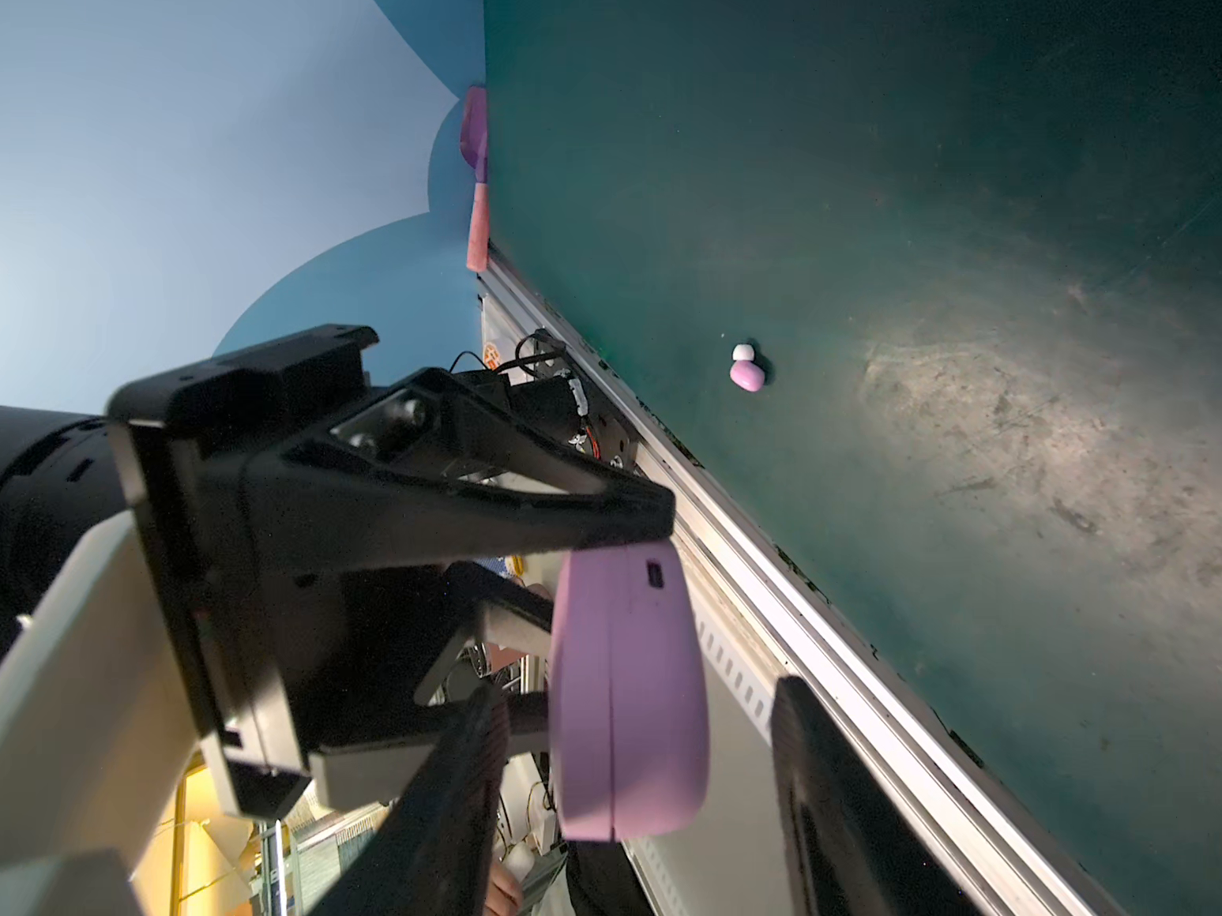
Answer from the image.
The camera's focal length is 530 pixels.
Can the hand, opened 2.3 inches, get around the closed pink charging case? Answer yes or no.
yes
